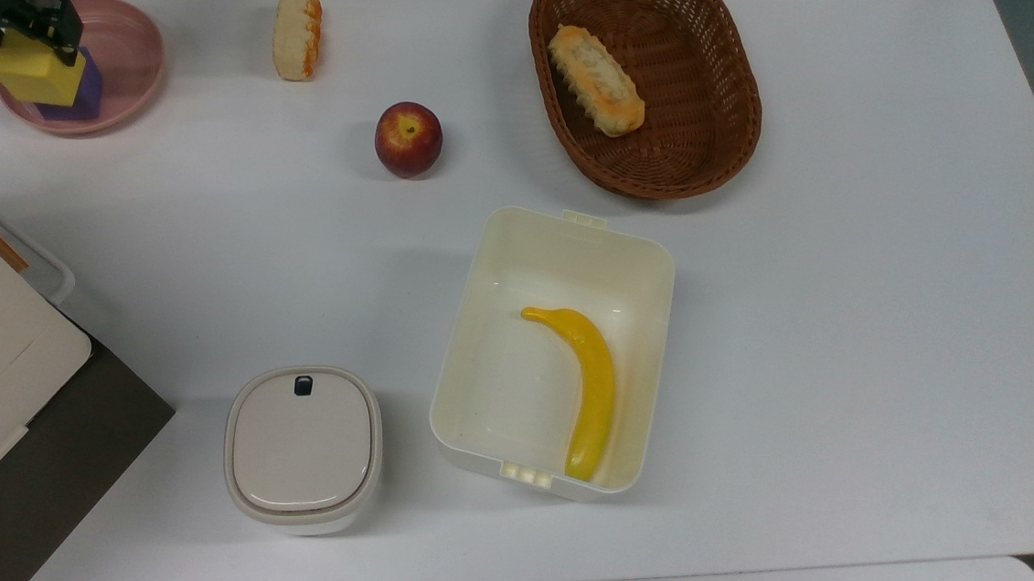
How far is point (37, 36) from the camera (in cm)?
81.9
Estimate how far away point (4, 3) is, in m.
0.76
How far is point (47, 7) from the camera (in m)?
0.79
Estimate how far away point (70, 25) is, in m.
0.81
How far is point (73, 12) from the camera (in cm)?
81.7
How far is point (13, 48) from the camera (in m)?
0.89
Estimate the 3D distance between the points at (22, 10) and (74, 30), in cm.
5.8
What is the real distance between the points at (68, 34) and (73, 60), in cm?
6.6
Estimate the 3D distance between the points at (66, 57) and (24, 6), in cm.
8.8
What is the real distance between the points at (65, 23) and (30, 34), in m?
0.05
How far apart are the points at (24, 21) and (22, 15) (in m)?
0.01
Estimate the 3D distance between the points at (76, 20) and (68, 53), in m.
0.06
